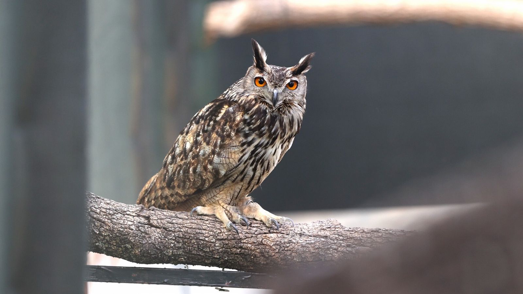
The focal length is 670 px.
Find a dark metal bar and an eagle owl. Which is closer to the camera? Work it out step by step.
Dark metal bar: at (177, 276), depth ≈ 182.8 cm
Eagle owl: at (234, 146), depth ≈ 205.5 cm
Comparison: 182.8 < 205.5
Closer: dark metal bar
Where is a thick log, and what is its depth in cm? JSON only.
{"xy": [222, 242], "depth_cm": 198.3}
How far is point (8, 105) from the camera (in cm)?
151.0
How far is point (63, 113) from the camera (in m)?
1.494
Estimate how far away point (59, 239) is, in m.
1.484
